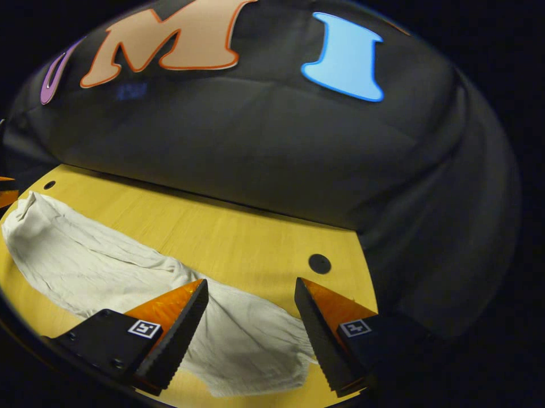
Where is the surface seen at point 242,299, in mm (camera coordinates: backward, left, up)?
(-237, 41, -165)

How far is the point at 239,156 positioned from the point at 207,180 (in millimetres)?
96

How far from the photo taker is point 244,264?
305 mm

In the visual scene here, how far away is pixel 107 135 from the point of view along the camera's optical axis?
0.259 meters

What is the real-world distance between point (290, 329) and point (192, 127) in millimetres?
415

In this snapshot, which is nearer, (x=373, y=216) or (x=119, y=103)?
(x=119, y=103)

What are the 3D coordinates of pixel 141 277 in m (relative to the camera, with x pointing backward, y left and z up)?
(-0.198, 0.194, -0.126)

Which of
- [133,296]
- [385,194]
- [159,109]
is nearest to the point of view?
[133,296]

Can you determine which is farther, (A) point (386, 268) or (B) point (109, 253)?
(A) point (386, 268)

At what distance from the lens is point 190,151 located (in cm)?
30.4

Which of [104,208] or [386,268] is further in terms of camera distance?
[386,268]

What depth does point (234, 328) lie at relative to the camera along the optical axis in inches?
7.40

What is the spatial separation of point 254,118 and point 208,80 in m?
0.116

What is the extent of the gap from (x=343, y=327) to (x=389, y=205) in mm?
415

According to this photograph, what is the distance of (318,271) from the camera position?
0.332m

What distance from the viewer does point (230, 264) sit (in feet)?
0.973

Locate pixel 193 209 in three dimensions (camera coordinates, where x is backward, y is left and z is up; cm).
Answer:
(-38.3, 17.9, -1.5)

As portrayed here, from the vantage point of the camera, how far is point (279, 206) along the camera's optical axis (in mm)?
407

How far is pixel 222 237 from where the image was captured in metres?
0.342

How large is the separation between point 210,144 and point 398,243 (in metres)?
0.557

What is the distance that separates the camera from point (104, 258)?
19.3cm

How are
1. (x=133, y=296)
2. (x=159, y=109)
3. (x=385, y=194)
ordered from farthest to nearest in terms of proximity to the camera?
(x=385, y=194) > (x=159, y=109) > (x=133, y=296)

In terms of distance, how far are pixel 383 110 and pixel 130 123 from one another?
0.498m
